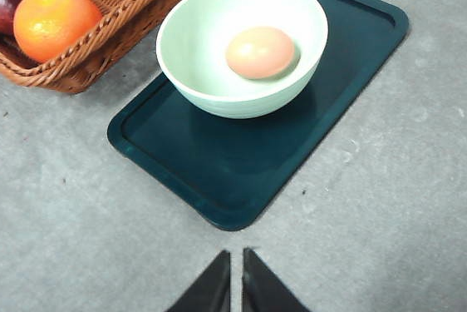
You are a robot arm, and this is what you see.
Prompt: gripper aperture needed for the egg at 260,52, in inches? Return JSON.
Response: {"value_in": 2.3}

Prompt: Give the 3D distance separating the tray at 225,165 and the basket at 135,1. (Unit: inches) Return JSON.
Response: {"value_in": 6.6}

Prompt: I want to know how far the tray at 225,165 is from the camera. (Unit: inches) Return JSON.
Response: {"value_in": 12.2}

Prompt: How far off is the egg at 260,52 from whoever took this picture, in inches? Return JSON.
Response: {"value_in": 12.3}

